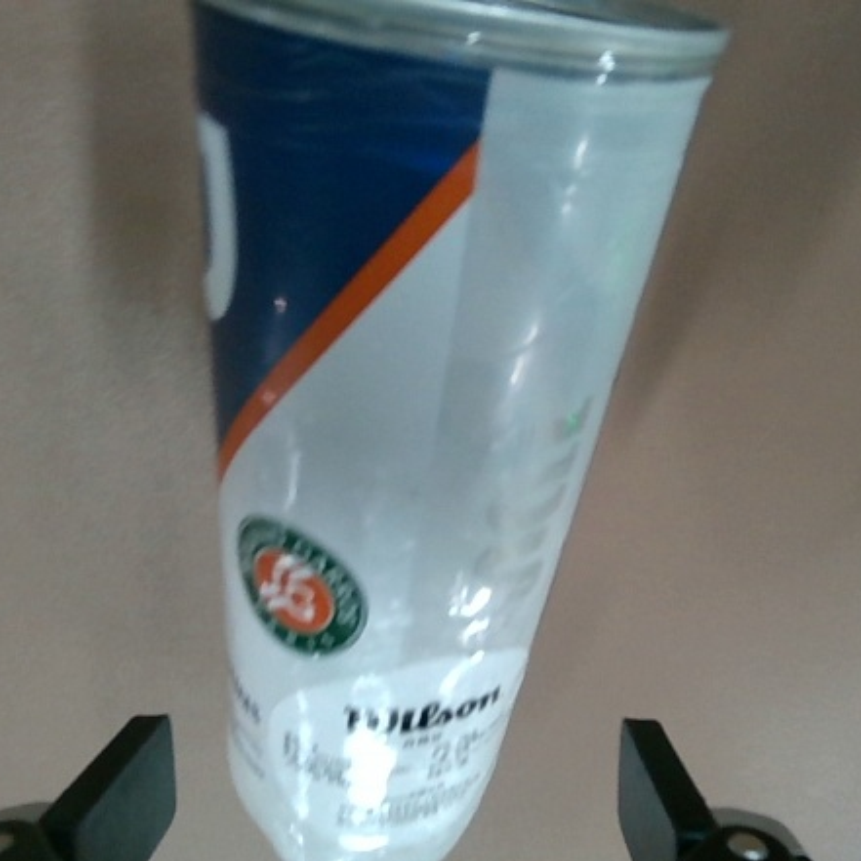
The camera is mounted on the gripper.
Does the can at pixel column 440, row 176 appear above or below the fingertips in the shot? above
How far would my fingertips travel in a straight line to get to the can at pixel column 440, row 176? approximately 122 mm
